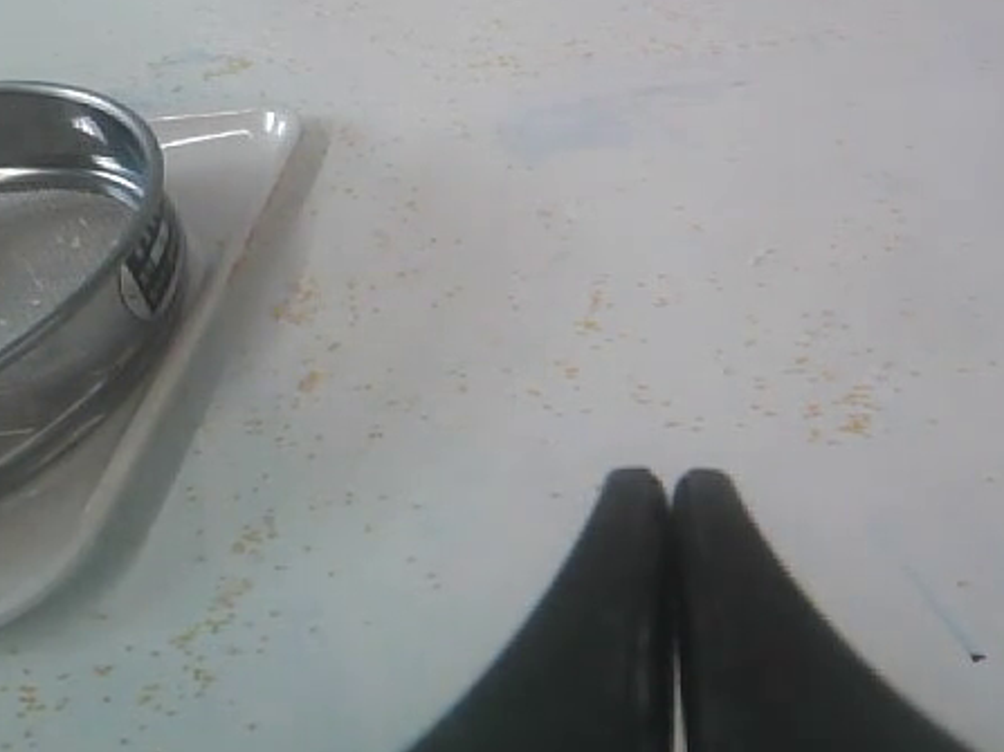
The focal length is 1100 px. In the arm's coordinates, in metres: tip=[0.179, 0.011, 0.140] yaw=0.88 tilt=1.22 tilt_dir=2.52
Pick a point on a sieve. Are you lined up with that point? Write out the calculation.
Sieve: pixel (59, 250)
Going straight down, the gripper lands: below the image
Offset right in the image ~ -0.251 m
Offset up in the image ~ 0.260 m
Image right, in the arm's axes = (cos(yaw), sin(yaw)) = (cos(0.88), sin(0.88)) = (0.637, 0.771)
Image up, in the arm's axes = (-sin(yaw), cos(yaw)) = (-0.771, 0.637)
Move = offset right * image right + offset up * image up = -0.251 * (0.637, 0.771) + 0.260 * (-0.771, 0.637) = (-0.360, -0.028) m
Target = tip + move = (0.179, 0.011) + (-0.360, -0.028) = (-0.181, -0.017) m
Length of the move = sqrt((-0.360)**2 + (-0.028)**2) = 0.361 m
Lined up (within 0.02 m)? 0.361 >= 0.02, so no
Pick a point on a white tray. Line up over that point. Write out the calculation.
White tray: pixel (5, 555)
Going straight down, the gripper lands: below the image
Offset right in the image ~ -0.210 m
Offset up in the image ~ 0.121 m
Image right, in the arm's axes = (cos(yaw), sin(yaw)) = (cos(0.88), sin(0.88)) = (0.637, 0.771)
Image up, in the arm's axes = (-sin(yaw), cos(yaw)) = (-0.771, 0.637)
Move = offset right * image right + offset up * image up = -0.210 * (0.637, 0.771) + 0.121 * (-0.771, 0.637) = (-0.227, -0.085) m
Target = tip + move = (0.179, 0.011) + (-0.227, -0.085) = (-0.048, -0.074) m
Length of the move = sqrt((-0.227)**2 + (-0.085)**2) = 0.242 m
Already lined up (within 0.02 m)? 0.242 >= 0.02, so no
